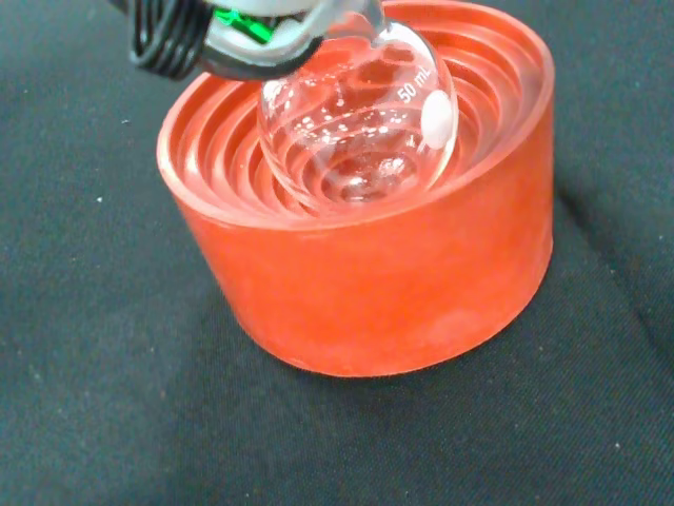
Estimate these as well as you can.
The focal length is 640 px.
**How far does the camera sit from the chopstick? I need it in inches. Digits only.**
not in the image

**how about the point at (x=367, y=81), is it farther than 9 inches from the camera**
no

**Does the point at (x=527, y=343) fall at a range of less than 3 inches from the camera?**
no

